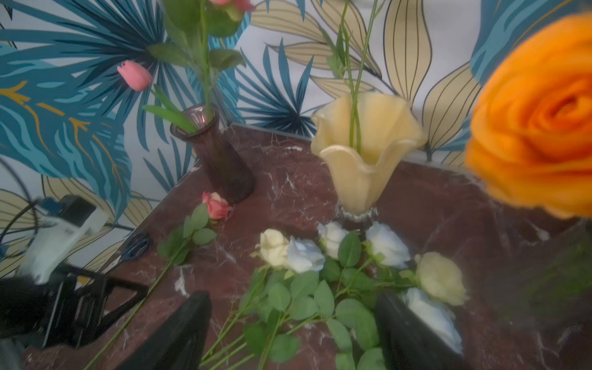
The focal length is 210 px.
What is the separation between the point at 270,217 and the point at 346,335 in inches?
10.18

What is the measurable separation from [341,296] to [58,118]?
64.5 centimetres

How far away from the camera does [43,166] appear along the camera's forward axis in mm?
426

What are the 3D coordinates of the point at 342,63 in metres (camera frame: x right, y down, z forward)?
(0.077, -0.164, 0.310)

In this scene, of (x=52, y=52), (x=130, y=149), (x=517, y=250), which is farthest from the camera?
(x=130, y=149)

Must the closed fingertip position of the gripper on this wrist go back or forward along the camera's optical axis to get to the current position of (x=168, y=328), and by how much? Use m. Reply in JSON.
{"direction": "back", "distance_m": 0.025}

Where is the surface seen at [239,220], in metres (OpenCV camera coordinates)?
(-0.124, 0.087, 0.505)

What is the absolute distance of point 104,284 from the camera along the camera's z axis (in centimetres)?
24.0

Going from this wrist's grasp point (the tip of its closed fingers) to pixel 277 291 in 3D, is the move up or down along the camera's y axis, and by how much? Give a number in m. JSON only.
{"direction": "down", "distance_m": 0.114}

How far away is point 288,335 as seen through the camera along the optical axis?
0.346 metres

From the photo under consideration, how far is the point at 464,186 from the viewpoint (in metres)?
0.441

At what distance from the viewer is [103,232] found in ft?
1.794

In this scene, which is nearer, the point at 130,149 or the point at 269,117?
the point at 130,149

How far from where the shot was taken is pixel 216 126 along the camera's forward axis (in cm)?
39.6

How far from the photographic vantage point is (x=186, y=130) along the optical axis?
388mm

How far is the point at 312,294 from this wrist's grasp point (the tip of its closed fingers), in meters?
0.294

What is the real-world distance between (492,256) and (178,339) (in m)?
0.483

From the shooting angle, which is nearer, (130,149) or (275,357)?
(275,357)

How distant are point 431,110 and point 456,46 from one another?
0.116m

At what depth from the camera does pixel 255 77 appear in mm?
595

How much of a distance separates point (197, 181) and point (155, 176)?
0.445 feet

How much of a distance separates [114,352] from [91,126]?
0.441m

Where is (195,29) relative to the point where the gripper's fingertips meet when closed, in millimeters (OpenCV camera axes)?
(-107, -211, 139)

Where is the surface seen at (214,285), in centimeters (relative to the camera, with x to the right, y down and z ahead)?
(-15.5, 19.6, 42.3)

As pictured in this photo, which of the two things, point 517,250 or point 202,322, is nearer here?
point 202,322

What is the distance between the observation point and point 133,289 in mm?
279

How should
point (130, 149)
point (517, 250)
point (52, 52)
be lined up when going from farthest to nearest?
1. point (130, 149)
2. point (52, 52)
3. point (517, 250)
